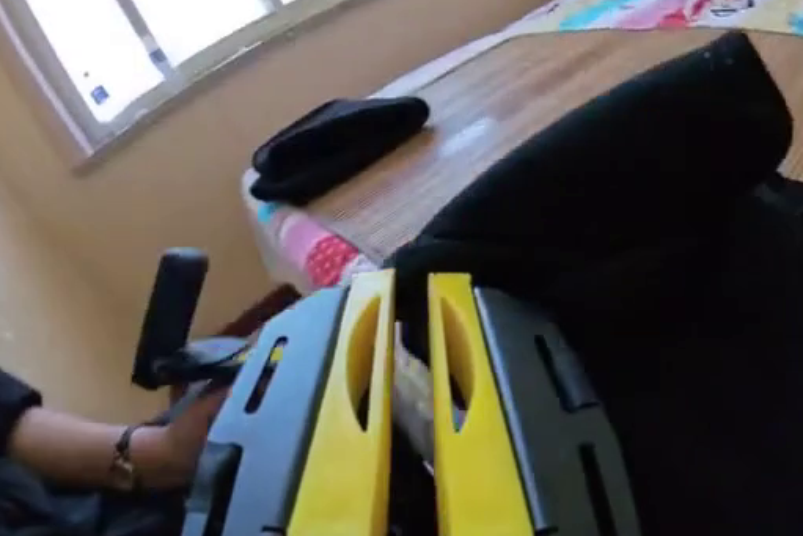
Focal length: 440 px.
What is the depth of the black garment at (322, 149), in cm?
86.0
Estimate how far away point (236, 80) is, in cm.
148.3
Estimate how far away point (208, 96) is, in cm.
146.0
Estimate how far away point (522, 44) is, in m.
1.09
